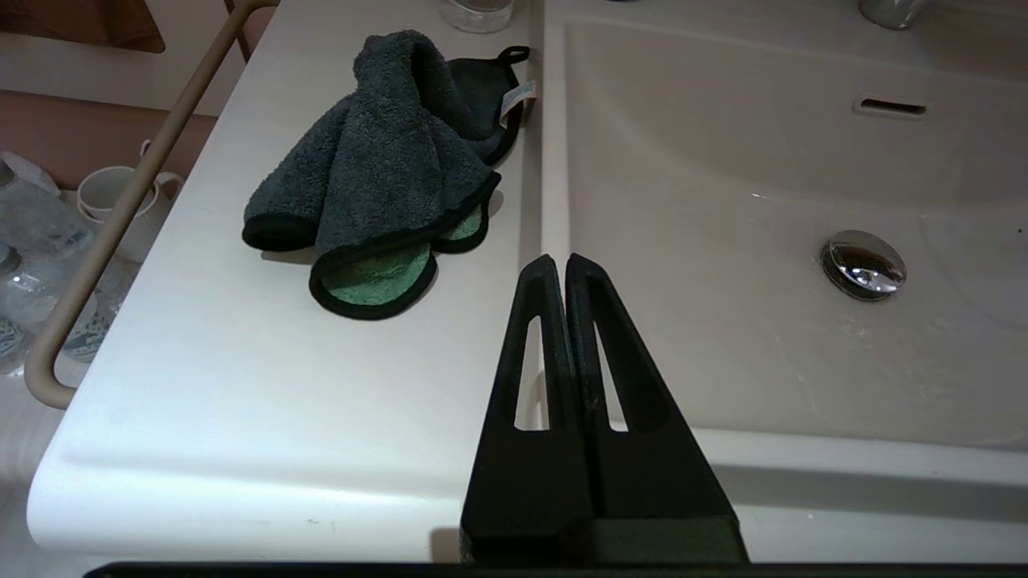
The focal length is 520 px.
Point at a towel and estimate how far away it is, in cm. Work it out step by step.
Position in the image: (385, 160)
Opposite edges: (330, 107), (488, 223)
Size in the image = sqrt((488 - 330)**2 + (223 - 107)**2) = 196 px
Real size ~ 11.9 cm
Distance = focal length * real size / size in the image = 520 * 11.9 / 196 = 31.6 cm
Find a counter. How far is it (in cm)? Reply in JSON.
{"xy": [240, 386], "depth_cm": 27.9}
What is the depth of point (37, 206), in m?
0.602
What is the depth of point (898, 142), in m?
0.454
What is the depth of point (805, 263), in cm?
42.8
